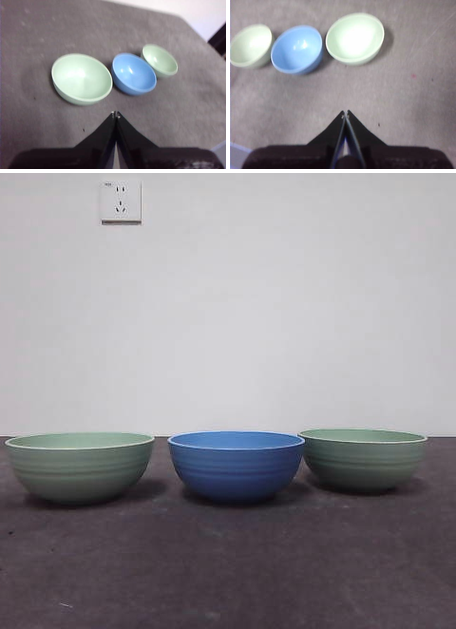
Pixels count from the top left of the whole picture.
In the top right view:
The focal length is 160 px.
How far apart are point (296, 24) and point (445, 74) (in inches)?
17.08

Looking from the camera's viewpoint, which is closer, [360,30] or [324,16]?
[360,30]

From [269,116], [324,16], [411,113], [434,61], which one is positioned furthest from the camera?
[324,16]

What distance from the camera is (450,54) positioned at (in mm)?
349

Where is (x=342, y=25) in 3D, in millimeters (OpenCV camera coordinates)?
(-8, -148, 401)

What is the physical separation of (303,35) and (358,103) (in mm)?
237

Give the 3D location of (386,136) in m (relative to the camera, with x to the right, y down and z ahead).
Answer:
(0.079, 0.105, 0.315)

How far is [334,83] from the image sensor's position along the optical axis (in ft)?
1.277

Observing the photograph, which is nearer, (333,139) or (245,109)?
(333,139)

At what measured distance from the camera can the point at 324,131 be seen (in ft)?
0.307

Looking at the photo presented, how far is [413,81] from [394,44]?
4.18 inches

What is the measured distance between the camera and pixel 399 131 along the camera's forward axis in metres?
0.314

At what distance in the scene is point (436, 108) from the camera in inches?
12.39

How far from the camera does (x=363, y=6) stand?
1.540 ft

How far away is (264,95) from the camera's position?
42.2 cm

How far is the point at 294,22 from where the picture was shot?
50.8 cm

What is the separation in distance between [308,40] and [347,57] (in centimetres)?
12.4

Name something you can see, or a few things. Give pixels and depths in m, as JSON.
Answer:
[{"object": "blue bowl", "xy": [297, 49], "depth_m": 0.445}]
